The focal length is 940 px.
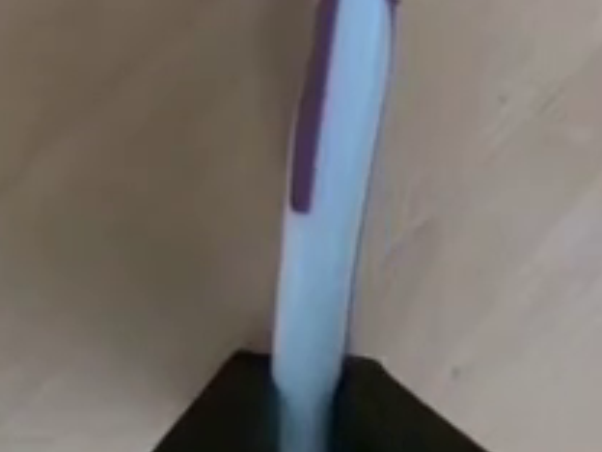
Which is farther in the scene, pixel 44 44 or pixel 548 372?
pixel 548 372

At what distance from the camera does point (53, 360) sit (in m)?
0.08

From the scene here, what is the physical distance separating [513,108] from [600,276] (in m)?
0.02

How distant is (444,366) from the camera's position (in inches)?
3.69

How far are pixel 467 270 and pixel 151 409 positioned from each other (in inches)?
1.28

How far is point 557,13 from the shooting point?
0.08 m

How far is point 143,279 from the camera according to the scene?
0.08 m

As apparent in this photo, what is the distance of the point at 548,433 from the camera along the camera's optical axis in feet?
0.33

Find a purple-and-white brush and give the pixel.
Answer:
[334, 140]

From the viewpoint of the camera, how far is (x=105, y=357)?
0.08 metres

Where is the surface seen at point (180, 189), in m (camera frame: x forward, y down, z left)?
(0.081, -0.003, 0.011)

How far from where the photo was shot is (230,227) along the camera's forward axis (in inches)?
3.29

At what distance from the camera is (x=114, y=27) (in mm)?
74

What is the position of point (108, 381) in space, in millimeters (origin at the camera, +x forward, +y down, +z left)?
(84, 14, 18)

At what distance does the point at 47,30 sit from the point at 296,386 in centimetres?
4.3

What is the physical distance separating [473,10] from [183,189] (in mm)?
29
